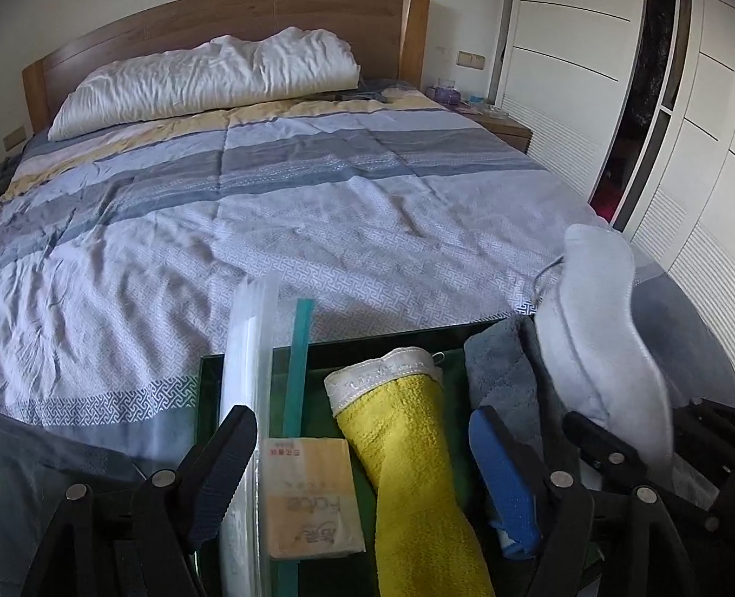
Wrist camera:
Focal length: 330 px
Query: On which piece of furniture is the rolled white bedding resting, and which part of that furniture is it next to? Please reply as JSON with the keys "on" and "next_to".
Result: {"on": "bed", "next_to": "headboard"}
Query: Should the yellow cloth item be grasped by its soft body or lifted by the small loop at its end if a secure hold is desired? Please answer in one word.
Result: Body
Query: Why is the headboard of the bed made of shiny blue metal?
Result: The headboard is not blue metal; it is brown and appears to be wooden.
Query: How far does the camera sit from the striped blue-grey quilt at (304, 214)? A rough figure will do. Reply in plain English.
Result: Somewhere near 41 centimetres.
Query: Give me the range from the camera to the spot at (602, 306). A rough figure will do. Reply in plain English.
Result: It's roughly 16 centimetres from the lens.
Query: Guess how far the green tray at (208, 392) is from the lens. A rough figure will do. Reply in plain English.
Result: I'd estimate 21 centimetres.
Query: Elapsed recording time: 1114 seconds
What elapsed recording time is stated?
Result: 1114 seconds
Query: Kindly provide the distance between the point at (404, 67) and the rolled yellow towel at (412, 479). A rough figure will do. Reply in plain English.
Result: It comes to 150 centimetres.
